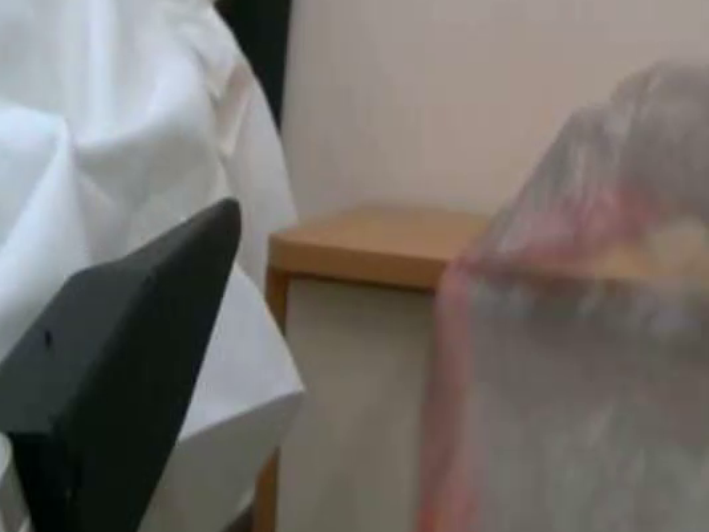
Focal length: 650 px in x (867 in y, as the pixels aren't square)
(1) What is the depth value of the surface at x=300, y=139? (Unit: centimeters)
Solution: 74.4
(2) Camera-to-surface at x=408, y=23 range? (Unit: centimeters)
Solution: 69.8
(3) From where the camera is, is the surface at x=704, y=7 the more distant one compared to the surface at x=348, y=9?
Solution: No
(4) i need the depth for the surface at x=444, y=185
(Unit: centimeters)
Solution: 70.5
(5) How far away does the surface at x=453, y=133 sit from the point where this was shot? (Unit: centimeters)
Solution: 69.7
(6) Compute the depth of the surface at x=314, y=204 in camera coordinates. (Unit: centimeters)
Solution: 74.9
